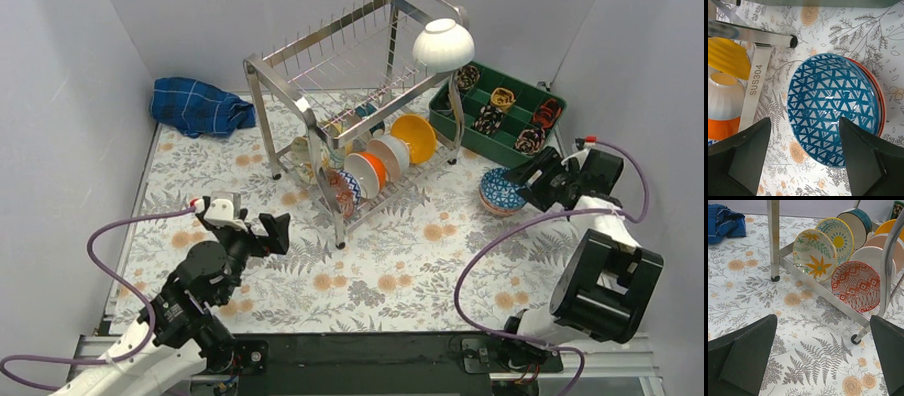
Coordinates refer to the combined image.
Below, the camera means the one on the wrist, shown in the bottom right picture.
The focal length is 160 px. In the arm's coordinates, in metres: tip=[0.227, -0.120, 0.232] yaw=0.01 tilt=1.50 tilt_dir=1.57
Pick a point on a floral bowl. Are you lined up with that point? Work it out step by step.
Floral bowl: pixel (815, 254)
Spot straight below the gripper: (798, 369)
Gap right in the picture ≈ 0.008 m
Gap up in the picture ≈ 0.258 m
Picture right, in the arm's axes = (cos(yaw), sin(yaw)) = (cos(0.01), sin(0.01)) = (1.000, 0.010)
Picture up, in the arm's axes = (-sin(yaw), cos(yaw)) = (-0.010, 1.000)
Move = gap right · picture right + gap up · picture up = 0.008 · (1.000, 0.010) + 0.258 · (-0.010, 1.000) = (0.005, 0.258) m
Target = tip + move = (0.227, -0.120) + (0.005, 0.258) = (0.232, 0.138) m
Distance to move = √(0.005² + 0.258²) = 0.258 m
Lined up (within 0.02 m)? 0.258 ≥ 0.02, so no
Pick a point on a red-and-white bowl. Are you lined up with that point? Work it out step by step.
Red-and-white bowl: pixel (857, 285)
Spot straight below the gripper: (798, 369)
Gap right in the picture ≈ 0.114 m
Gap up in the picture ≈ 0.180 m
Picture right, in the arm's axes = (cos(yaw), sin(yaw)) = (cos(0.01), sin(0.01)) = (1.000, 0.010)
Picture up, in the arm's axes = (-sin(yaw), cos(yaw)) = (-0.010, 1.000)
Move = gap right · picture right + gap up · picture up = 0.114 · (1.000, 0.010) + 0.180 · (-0.010, 1.000) = (0.112, 0.181) m
Target = tip + move = (0.227, -0.120) + (0.112, 0.181) = (0.339, 0.061) m
Distance to move = √(0.112² + 0.181²) = 0.213 m
Lined up (within 0.02 m)? 0.213 ≥ 0.02, so no
